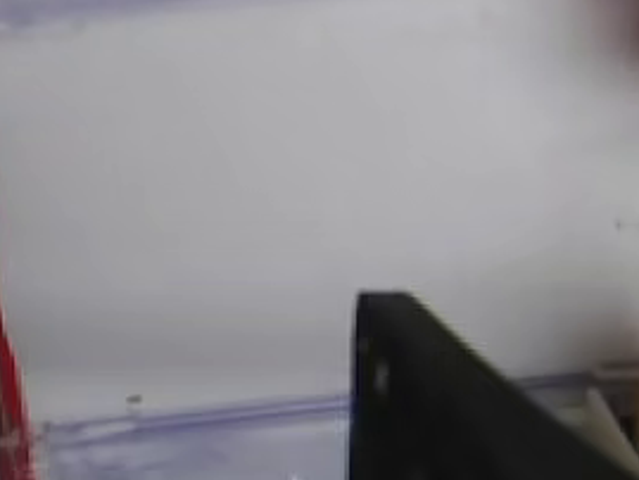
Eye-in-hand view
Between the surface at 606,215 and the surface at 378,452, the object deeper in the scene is the surface at 606,215.
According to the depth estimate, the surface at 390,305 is 0.12 m from the camera.
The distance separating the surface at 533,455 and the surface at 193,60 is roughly 0.16 m.
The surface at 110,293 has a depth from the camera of 0.26 m.
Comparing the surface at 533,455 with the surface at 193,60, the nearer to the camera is the surface at 533,455.
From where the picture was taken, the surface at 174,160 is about 0.24 m away.
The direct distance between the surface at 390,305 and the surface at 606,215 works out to 0.16 m.
